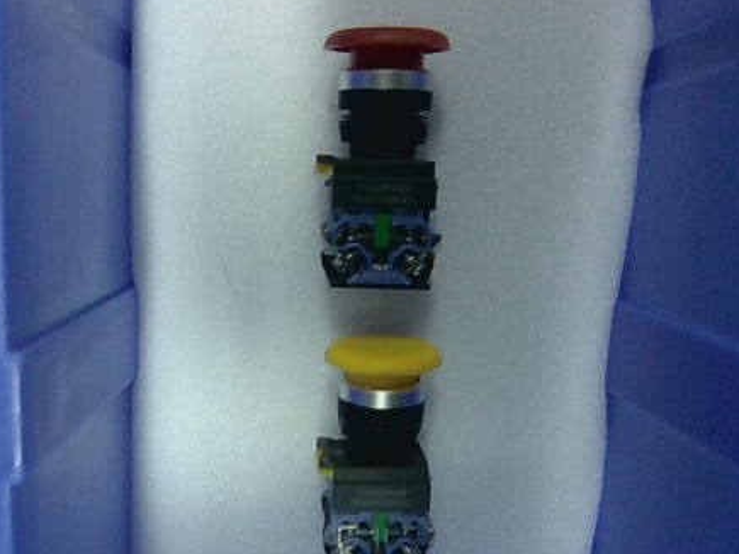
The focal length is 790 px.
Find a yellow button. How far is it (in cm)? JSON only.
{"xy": [376, 362], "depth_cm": 25.2}
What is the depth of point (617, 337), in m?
0.27
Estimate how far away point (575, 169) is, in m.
0.27
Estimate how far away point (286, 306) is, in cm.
27.8
